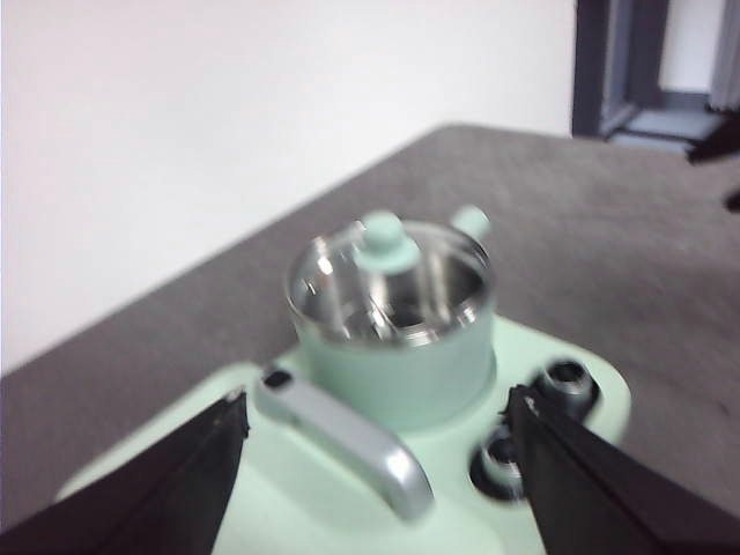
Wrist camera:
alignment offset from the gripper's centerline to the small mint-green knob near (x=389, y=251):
0.7 cm to the right and 4.3 cm down
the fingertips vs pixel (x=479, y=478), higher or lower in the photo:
higher
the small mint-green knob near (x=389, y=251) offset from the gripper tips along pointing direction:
25.4 cm
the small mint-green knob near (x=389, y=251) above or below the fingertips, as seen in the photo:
above
